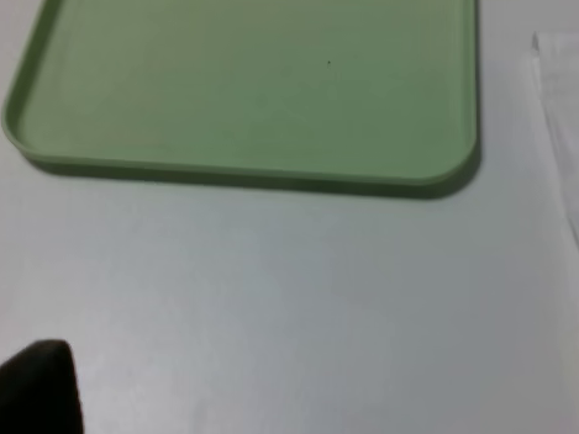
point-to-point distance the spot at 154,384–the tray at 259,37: 191mm
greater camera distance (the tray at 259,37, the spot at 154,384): the tray at 259,37
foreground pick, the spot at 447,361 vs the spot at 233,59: the spot at 447,361
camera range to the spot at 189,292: 342mm
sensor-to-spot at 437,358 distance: 318mm
